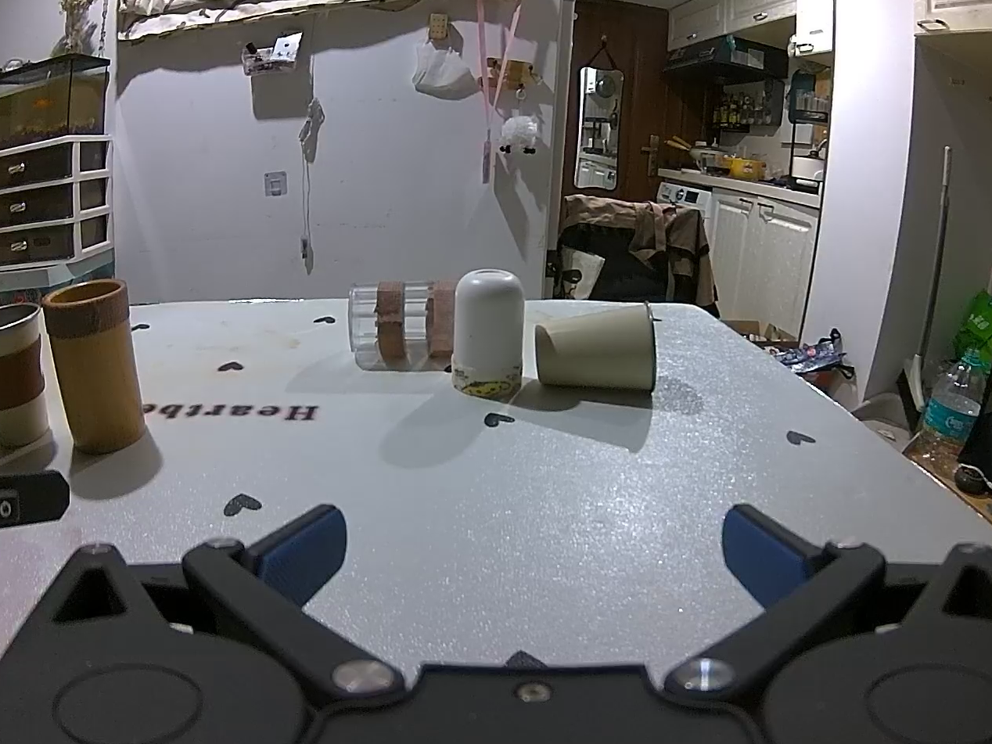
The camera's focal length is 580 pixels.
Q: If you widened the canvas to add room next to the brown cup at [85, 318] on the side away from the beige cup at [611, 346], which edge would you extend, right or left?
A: left
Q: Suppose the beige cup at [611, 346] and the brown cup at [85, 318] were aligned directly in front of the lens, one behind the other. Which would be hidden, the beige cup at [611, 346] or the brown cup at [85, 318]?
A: the beige cup
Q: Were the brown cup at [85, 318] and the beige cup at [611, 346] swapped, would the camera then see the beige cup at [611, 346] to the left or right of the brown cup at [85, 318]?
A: left
